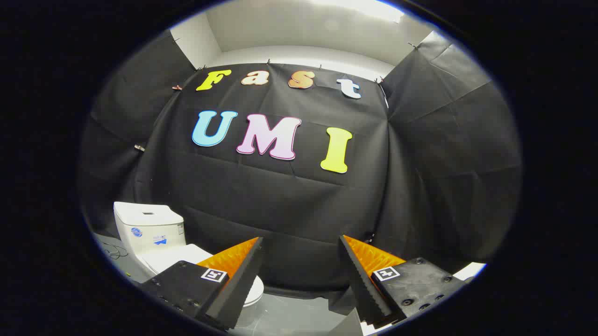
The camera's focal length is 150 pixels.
[request] Which of the spot at column 307, row 264 and the spot at column 356, row 119 is at the front, depth-wise?
[A] the spot at column 307, row 264
[B] the spot at column 356, row 119
[reply] A
[request] Which of the spot at column 366, row 217 and the spot at column 309, row 63 is at the front, depth-wise?
[A] the spot at column 366, row 217
[B] the spot at column 309, row 63
[reply] A
